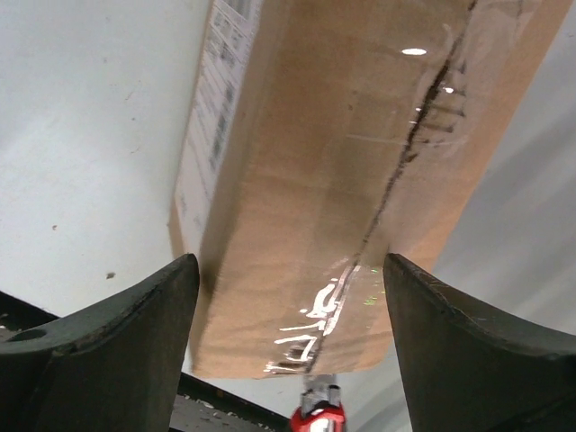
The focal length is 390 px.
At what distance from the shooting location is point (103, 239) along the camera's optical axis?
242 millimetres

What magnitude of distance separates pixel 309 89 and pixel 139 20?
0.125 metres

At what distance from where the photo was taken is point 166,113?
0.216m

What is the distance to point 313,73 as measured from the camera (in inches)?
4.23

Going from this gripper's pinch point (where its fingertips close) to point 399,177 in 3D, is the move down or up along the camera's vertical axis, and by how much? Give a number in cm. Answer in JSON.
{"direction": "up", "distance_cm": 3.1}

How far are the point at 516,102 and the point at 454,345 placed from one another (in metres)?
0.094

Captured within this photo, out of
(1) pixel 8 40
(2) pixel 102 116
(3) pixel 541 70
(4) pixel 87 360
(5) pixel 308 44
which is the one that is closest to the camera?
(4) pixel 87 360

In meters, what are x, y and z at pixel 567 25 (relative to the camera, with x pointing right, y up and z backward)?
(0.215, 0.147, -0.290)

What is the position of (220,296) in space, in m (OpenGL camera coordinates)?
(-0.023, -0.028, -0.136)

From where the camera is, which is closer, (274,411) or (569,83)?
(569,83)

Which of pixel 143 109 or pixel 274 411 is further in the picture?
pixel 274 411

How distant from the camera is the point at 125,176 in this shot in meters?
0.226

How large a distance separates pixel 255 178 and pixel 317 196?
0.022m

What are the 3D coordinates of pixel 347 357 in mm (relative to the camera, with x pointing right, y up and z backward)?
(27, -63, -170)

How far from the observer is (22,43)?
0.176 metres

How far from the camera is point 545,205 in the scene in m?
0.413

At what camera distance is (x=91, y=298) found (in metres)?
0.262

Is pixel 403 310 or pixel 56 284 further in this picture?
pixel 56 284

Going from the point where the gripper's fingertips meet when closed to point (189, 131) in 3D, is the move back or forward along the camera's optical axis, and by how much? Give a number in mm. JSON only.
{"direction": "forward", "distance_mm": 50}

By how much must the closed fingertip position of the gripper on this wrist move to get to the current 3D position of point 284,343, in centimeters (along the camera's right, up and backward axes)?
(-0.2, -3.3, -0.5)

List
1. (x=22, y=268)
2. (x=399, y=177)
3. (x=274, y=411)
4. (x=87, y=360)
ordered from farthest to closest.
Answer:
(x=274, y=411)
(x=22, y=268)
(x=399, y=177)
(x=87, y=360)

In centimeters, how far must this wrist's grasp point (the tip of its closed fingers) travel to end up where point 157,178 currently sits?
12.3

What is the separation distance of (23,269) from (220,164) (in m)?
0.175

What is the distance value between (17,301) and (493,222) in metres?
0.413

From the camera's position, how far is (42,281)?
0.242 metres

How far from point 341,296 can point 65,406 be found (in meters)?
0.104

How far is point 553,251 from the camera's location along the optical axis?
479mm
